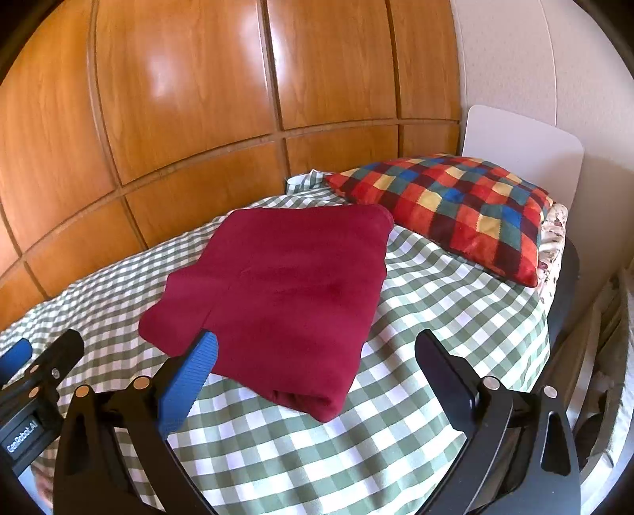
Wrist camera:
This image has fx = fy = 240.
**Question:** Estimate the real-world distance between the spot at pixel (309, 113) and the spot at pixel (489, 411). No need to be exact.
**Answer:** Approximately 604 mm

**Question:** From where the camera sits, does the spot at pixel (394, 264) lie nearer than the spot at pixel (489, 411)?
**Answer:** Nope

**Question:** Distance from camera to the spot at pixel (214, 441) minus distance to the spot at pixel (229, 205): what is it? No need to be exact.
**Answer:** Approximately -386 mm

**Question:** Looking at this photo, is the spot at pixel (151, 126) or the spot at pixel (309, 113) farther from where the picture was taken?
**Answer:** The spot at pixel (309, 113)

